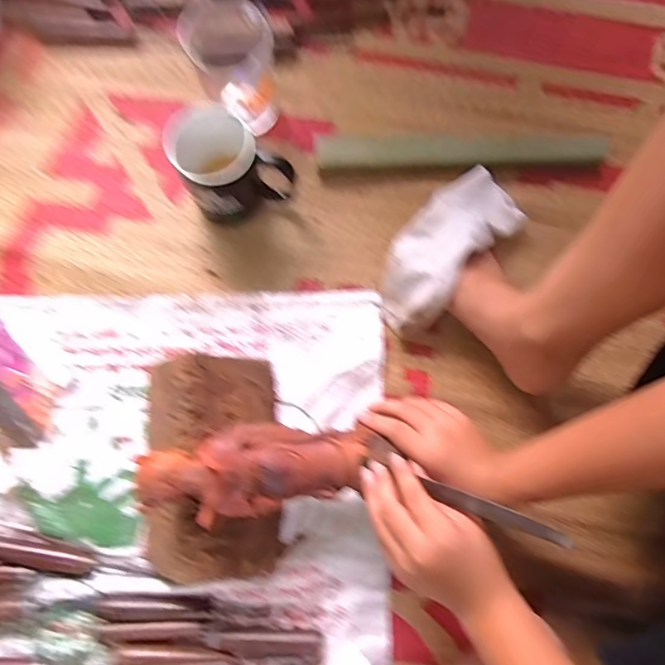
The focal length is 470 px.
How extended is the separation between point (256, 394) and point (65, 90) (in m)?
0.439

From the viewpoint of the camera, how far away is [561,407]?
513mm

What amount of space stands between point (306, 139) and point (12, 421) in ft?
1.474

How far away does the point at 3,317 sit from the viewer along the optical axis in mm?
510

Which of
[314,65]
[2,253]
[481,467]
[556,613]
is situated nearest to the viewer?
[481,467]

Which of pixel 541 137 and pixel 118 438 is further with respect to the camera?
pixel 541 137

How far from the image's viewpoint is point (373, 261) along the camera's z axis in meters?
0.540

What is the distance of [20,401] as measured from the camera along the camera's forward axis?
0.495 metres

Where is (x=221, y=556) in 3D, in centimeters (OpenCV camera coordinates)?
(-10.1, 20.5, 42.1)

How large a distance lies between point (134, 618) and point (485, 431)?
1.297 ft

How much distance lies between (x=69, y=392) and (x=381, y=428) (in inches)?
12.84

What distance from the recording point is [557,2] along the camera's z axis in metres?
0.625

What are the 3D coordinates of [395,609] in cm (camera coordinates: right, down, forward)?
(6.3, 27.7, 45.7)

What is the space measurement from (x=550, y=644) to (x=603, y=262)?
0.270 meters

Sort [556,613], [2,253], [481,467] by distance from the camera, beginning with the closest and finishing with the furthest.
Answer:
[481,467]
[556,613]
[2,253]

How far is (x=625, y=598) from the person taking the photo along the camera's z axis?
0.447 m

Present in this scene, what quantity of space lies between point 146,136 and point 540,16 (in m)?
0.507

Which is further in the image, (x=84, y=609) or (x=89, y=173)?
(x=89, y=173)

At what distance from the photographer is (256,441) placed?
1.315ft

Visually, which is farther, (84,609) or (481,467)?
(84,609)

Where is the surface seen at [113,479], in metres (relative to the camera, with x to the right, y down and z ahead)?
(-0.224, 0.151, 0.476)

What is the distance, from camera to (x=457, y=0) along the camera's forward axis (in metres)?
0.614

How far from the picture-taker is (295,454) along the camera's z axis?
40.0cm
